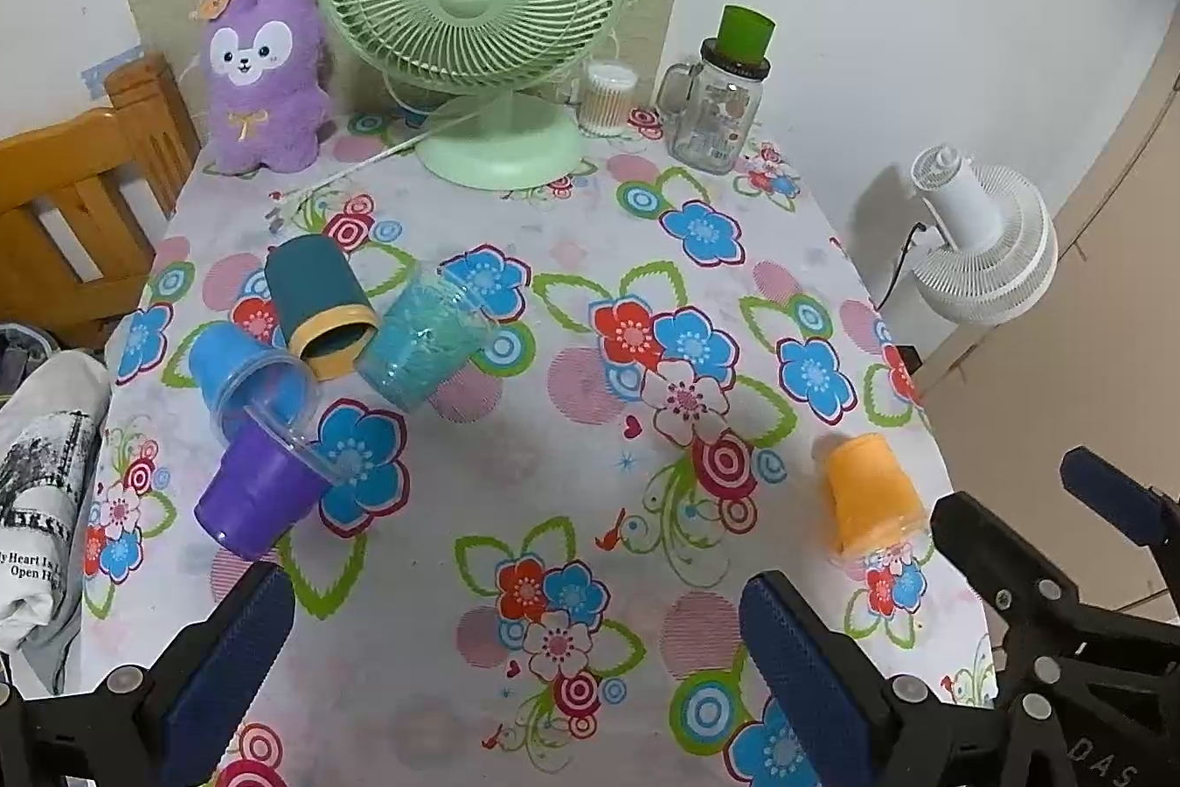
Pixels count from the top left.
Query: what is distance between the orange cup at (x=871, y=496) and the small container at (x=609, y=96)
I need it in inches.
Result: Straight line: 18.2 in.
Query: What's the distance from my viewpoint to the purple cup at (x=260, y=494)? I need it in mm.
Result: I'd say 280 mm.
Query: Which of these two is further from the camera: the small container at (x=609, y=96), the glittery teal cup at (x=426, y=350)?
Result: The farther one is the small container.
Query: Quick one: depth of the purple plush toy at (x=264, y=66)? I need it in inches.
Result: Estimated at 15.6 in.
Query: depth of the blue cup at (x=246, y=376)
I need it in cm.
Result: Close to 29.6 cm.
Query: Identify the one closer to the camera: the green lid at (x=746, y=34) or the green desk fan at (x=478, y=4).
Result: That would be the green desk fan.
